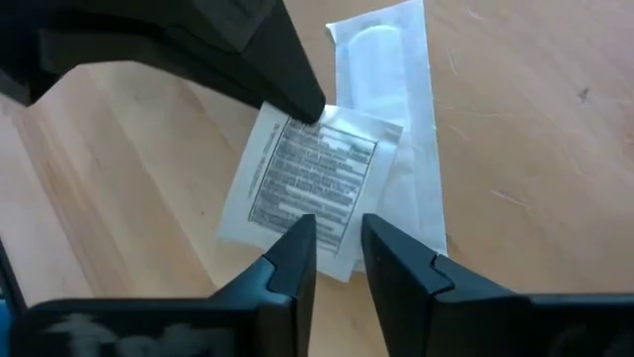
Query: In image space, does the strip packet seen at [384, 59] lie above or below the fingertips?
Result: In the image, the strip packet seen at [384, 59] is above the fingertips.
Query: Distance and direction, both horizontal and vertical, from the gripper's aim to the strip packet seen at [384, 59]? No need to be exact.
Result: To point right at the strip packet seen at [384, 59], I need to shift 1 cm right and 5 cm up.
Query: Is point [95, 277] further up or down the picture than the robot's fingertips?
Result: Point [95, 277] is further down in the picture.
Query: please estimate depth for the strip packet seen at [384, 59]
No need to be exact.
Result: The z-distance from the camera to the strip packet seen at [384, 59] is 11 cm.
